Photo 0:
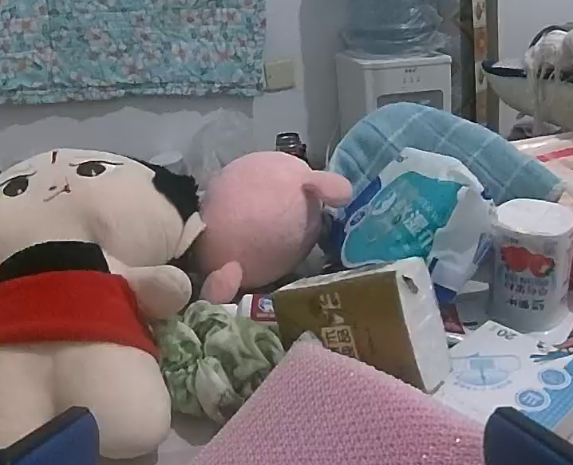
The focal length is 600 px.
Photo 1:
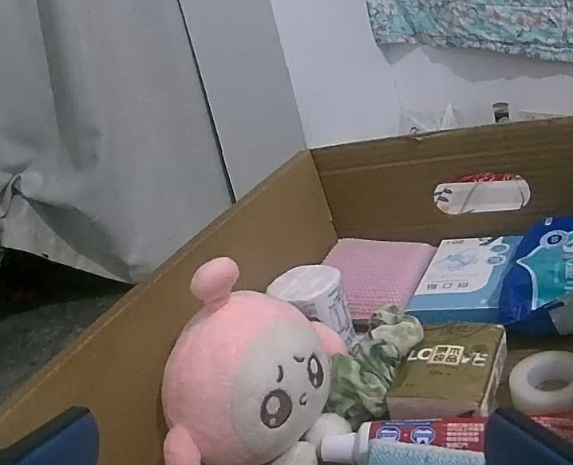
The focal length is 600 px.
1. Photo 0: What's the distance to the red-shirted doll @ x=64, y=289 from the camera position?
26.2 cm
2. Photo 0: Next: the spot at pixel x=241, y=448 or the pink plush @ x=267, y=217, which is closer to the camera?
the spot at pixel x=241, y=448
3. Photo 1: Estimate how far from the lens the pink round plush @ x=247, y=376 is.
31.5 cm
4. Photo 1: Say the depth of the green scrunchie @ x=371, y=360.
36.9 cm
